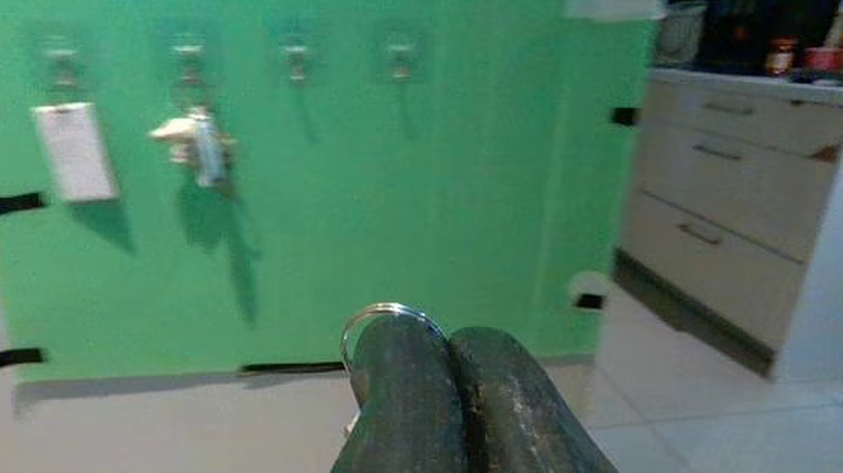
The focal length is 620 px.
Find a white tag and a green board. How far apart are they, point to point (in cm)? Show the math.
White tag: at (67, 126), depth ≈ 47.7 cm
Green board: at (455, 189), depth ≈ 55.0 cm
Difference in the image plane ≈ 30.7 cm
Depth difference = 55.0 - 47.7 = 7.3 cm
Total distance = √(difference in the image plane² + depth difference²) = √(30.7² + 7.3²) = 31.6 cm
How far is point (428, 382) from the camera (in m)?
0.073
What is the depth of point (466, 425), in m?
0.072
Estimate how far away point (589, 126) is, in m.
0.543
